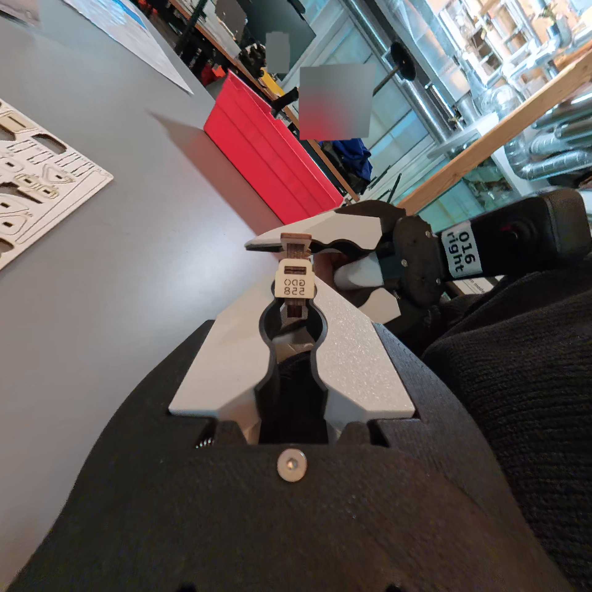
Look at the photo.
Q1. At what distance from the camera does point (24, 322) appear?
A1. around 4.7 in

Q2. How far from the camera would you say point (225, 86) is?
A2. around 16.3 in

Q3. how far away is point (187, 207) from the camera in this shot
A3. around 10.9 in

Q4. Say the depth of point (427, 43).
A4. around 151.3 in

Q5. how far away is point (427, 43) from point (187, 207)
A5. around 222.3 in

Q6. What is the range offset of point (569, 5) behind point (453, 318)?
A6. around 60.7 in

Q7. Looking at this photo, what's the depth of point (475, 309)?
A7. around 10.6 in

